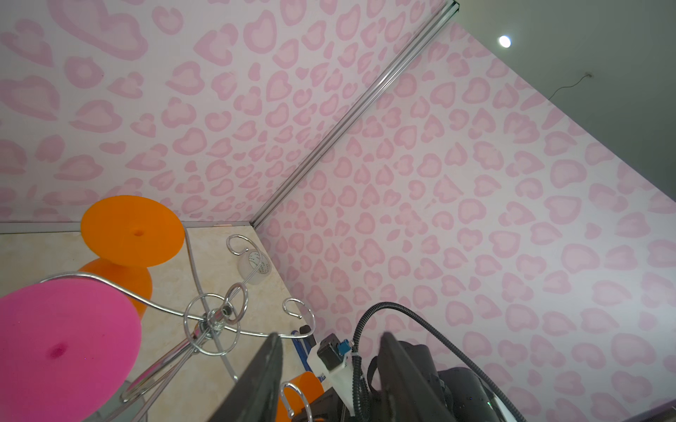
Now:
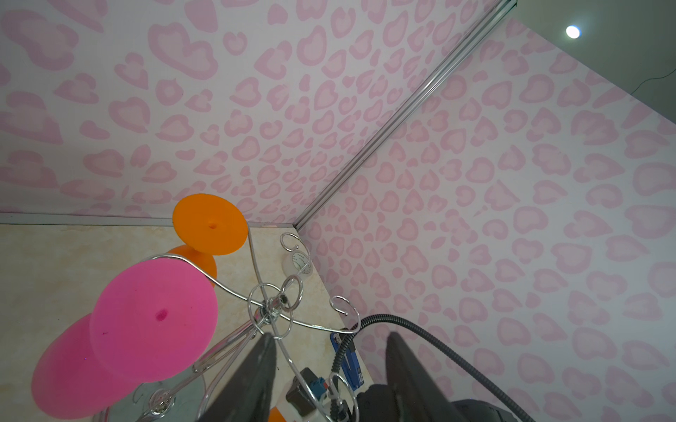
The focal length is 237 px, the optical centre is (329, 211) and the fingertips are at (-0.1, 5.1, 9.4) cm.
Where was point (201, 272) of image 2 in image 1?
[119, 290]
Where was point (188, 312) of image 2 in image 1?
[99, 341]
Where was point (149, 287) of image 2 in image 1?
[38, 318]
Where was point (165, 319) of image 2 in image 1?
[63, 354]
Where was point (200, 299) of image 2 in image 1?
[116, 323]
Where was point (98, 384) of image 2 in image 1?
out of view
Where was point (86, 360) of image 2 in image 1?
out of view
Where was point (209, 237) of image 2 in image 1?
[134, 247]
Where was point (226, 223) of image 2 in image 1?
[156, 229]
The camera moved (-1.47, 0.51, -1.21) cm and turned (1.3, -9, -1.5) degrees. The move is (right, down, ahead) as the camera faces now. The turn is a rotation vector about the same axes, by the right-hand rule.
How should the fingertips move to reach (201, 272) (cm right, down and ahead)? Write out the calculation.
Match in image 1: (119, 290)
Lens distortion: small
With the camera's turn undone = (119, 290) rotated by (-1.3, 9, 1.5) degrees = (175, 282)
Shift in x = 175 − 201 = -26 px
Pixels from centre = 175 − 329 = -154 px
Depth = (focal length × move right − pixels from centre × move ahead) ÷ shift = (237 × (-1.47) − (-154) × (-1.21)) ÷ (-26) = (-348.39 − 186.34) ÷ (-26) = -534.73 ÷ (-26) = 20.6 cm
Right of the camera ≈ -11.1 cm
Down from the camera ≈ 5.0 cm
Offset = (right, down, depth) − fingertips = (-11.1, 5.0, 20.6) − (-0.1, 5.1, 9.4) = (-11.0, -0.1, 11.2) cm
Would closing now pinch that exact spot? no
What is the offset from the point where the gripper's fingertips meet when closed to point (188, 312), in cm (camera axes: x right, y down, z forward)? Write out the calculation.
Match in image 1: (99, 341)
Lens distortion: small
With the camera's turn undone = (99, 341) rotated by (-1.3, 9, 1.5) degrees = (157, 326)
Shift in x = 157 − 188 = -31 px
Pixels from centre = 157 − 329 = -172 px
Depth = (focal length × move right − pixels from centre × move ahead) ÷ shift = (237 × (-1.47) − (-172) × (-1.21)) ÷ (-31) = (-348.39 − 208.12) ÷ (-31) = -556.51 ÷ (-31) = 18.0 cm
Right of the camera ≈ -10.7 cm
Down from the camera ≈ 7.2 cm
Offset = (right, down, depth) − fingertips = (-10.7, 7.2, 18.0) − (-0.1, 5.1, 9.4) = (-10.6, 2.1, 8.6) cm
Would closing now pinch that exact spot? no
